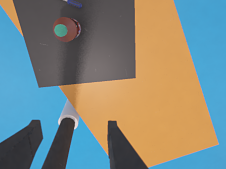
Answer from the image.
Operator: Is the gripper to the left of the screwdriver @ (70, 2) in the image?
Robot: no
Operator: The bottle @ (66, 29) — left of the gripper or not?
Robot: yes
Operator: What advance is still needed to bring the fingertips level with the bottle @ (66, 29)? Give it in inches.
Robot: Close to 10.8 inches.
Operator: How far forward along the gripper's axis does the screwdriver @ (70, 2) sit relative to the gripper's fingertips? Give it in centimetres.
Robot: Still 40.0 centimetres.
